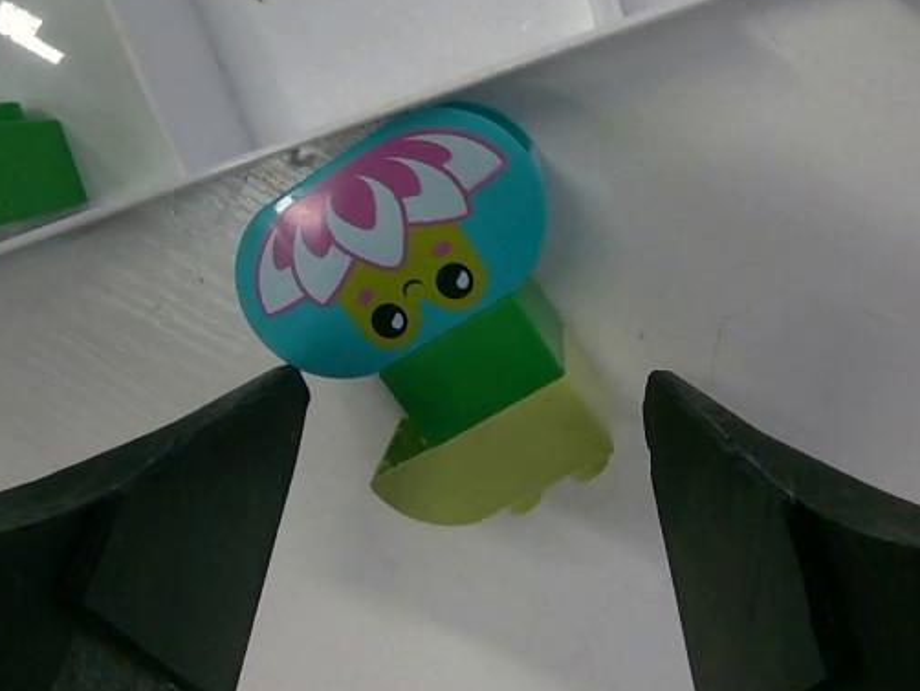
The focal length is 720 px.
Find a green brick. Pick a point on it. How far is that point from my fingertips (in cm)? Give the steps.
Where the fingertips would meet: pixel (470, 384), depth ~ 14.9 cm
Green brick: pixel (466, 363), depth ~ 13.9 cm
Ahead = object depth - fingertip depth = 13.9 - 14.9 = -1.0 cm
Right of the fingertips ~ 0.0 cm
Down from the fingertips ~ -0.5 cm
Total distance = sqrt(ahead**2 + right**2 + down**2) = sqrt((-1.0)**2 + 0.0**2 + (-0.5)**2) = 1.1 cm
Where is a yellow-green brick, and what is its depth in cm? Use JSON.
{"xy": [492, 453], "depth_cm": 14.5}
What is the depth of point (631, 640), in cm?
19.2
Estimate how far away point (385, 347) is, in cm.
13.8
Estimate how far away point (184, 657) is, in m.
0.096
